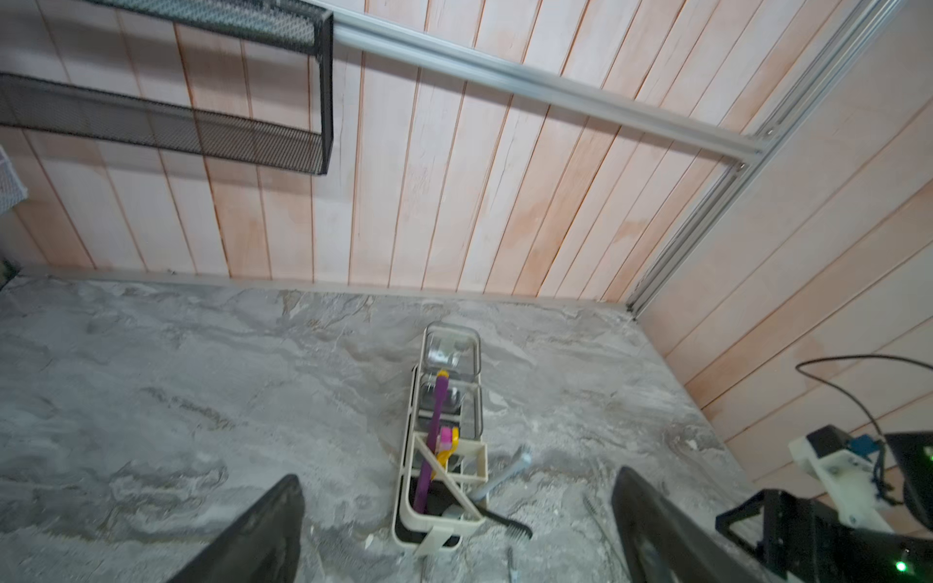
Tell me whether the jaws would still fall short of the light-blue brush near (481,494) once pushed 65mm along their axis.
yep
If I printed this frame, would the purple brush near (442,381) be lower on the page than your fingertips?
Nope.
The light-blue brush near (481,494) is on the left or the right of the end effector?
My answer: right.
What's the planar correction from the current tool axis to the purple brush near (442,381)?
It's 15mm left and 118mm down in the gripper's frame.
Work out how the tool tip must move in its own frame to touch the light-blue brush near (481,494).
Move 22mm right, 208mm down and 136mm forward.
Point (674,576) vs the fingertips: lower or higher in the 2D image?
In the 2D image, point (674,576) appears lower than the fingertips.
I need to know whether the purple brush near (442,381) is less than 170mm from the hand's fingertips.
nope
